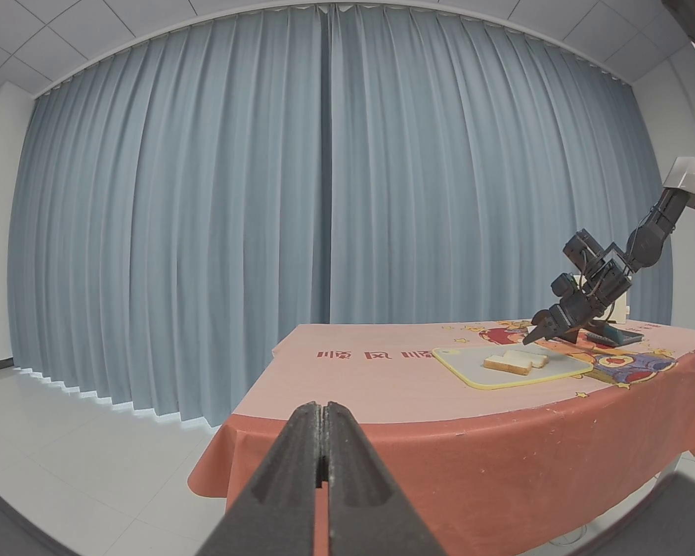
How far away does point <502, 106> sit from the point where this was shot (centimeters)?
Roughly 134.9 centimeters.
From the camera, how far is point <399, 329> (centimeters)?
Roughly 74.9 centimeters.
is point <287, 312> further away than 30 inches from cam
Yes.
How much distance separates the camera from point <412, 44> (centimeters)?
Roughly 136.5 centimeters.
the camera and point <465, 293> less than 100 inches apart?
Yes.
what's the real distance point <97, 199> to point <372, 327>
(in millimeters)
Roughly 1900 millimeters.
